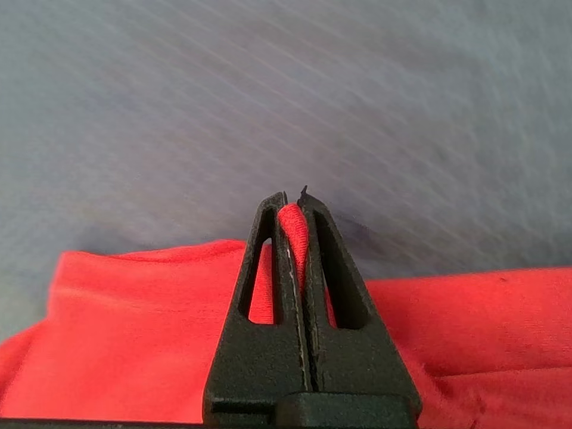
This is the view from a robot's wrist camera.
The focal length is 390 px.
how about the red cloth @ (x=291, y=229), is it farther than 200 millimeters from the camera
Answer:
no
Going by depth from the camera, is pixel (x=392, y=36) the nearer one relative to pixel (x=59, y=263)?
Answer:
yes
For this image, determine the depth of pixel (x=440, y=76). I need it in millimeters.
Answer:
Maybe 122 millimeters.
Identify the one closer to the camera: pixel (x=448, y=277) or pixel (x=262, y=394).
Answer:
Pixel (x=262, y=394), I think.
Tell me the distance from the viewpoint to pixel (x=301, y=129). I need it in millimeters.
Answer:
Depth: 141 millimeters.
